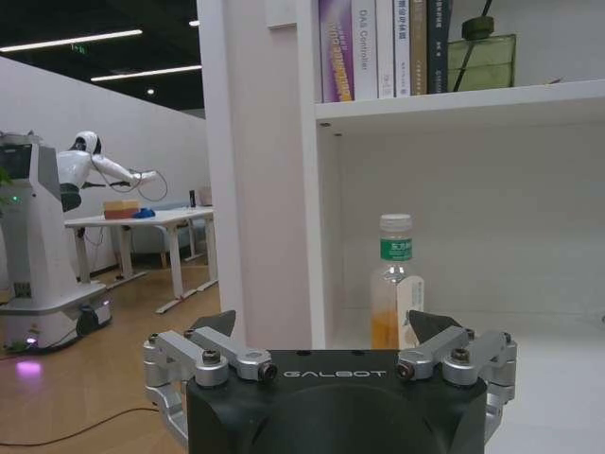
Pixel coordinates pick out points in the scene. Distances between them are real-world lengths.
distance from pixel <45, 395> to pixel <561, 53> is roughly 8 feet
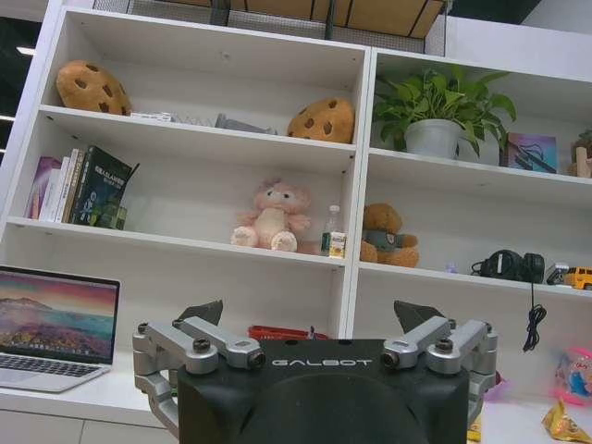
distance from pixel <65, 417> to pixel <514, 104> is roughly 5 feet
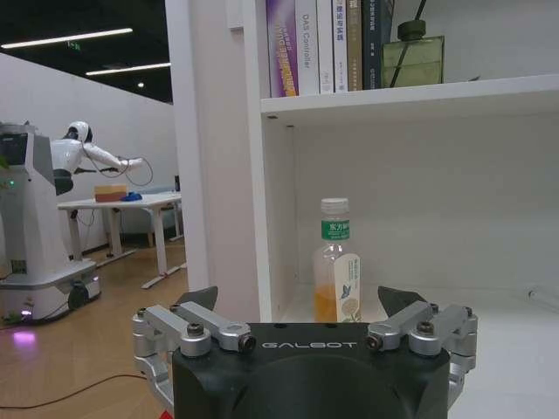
distance from pixel <448, 19> to pixel <210, 267> is roughly 2 feet
